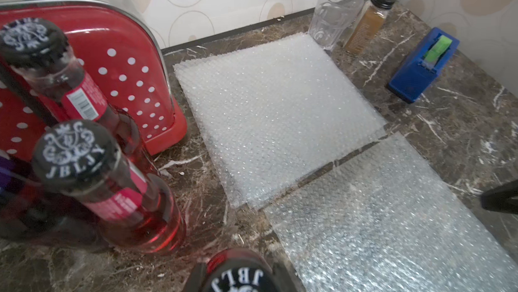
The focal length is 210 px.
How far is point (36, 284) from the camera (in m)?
0.228
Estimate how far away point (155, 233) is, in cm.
15.0
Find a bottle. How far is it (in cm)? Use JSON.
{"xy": [81, 166], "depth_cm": 7.6}
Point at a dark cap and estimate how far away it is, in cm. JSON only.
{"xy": [31, 42], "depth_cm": 9.6}
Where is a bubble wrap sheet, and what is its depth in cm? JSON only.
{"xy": [406, 272], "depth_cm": 28.6}
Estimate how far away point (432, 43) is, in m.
0.416
